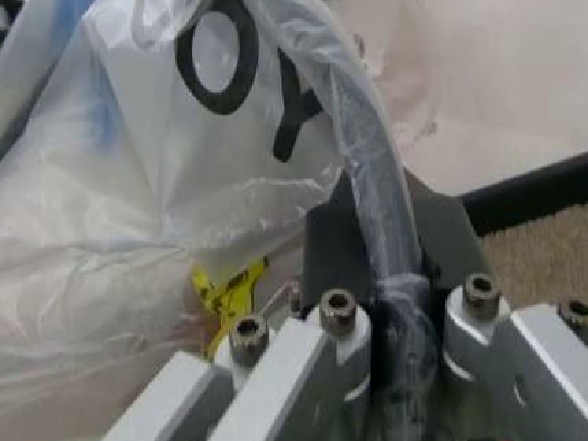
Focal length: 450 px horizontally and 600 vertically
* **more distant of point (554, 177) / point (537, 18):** point (554, 177)
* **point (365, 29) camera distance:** 31.2 centimetres
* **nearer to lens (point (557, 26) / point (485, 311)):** point (485, 311)
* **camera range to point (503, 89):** 41.4 centimetres
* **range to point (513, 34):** 38.4 centimetres
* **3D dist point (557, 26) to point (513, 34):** 3.8 centimetres
